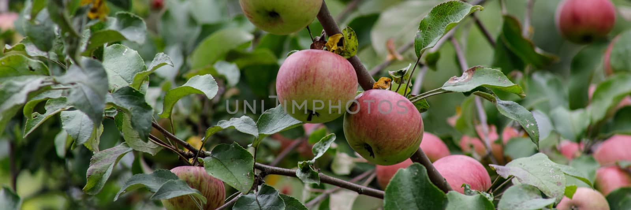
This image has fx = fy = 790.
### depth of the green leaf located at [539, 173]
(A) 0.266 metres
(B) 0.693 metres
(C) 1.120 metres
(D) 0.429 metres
B

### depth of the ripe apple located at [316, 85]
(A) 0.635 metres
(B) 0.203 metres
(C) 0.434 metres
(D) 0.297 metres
A

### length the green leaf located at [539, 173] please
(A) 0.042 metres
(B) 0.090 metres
B

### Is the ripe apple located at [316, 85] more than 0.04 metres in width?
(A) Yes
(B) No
A

